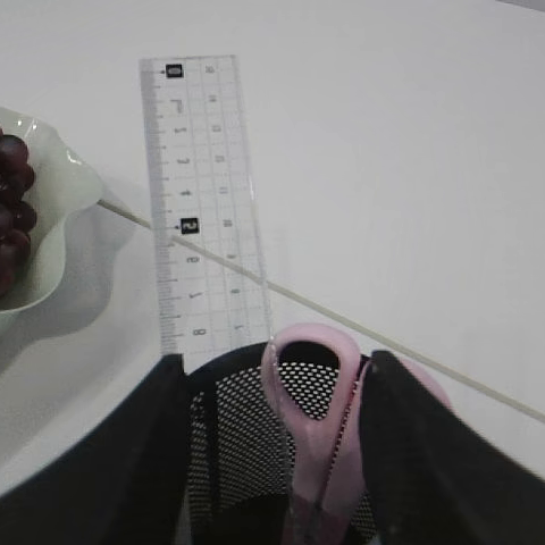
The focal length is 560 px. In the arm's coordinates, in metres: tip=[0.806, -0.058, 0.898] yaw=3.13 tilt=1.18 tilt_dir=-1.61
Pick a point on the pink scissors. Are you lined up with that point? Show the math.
Pink scissors: pixel (311, 455)
Going straight down, the gripper lands at: (249, 521)
Error right in the image ≈ 0.015 m
Error up in the image ≈ 0.000 m
Image right, in the arm's axes = (cos(yaw), sin(yaw)) = (cos(3.13), sin(3.13)) = (-1.000, 0.012)
Image up, in the arm's axes = (-sin(yaw), cos(yaw)) = (-0.012, -1.000)
Move = error right * image right + error up * image up = 0.015 * (-1.000, 0.012) + 0.000 * (-0.012, -1.000) = (-0.015, 0.000) m
Target = tip + move = (0.806, -0.058) + (-0.015, 0.000) = (0.791, -0.058) m
Length of the move = sqrt((-0.015)^2 + 0.000^2) = 0.015 m
Lined up (within 0.02 m)? 0.015 < 0.02, so yes
